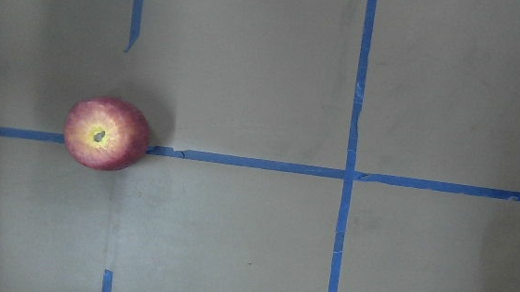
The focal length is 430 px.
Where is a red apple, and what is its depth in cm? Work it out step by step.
Position in the image: (105, 133)
Edges: (106, 97), (106, 169)
Apparent size = 169 - 97 = 72 px
Physical size ~ 6.9 cm
Depth = focal length * physical size / apparent size = 430 * 6.9 / 72 = 41.2 cm
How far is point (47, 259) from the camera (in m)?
0.477
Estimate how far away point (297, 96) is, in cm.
45.8
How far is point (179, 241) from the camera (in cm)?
47.3
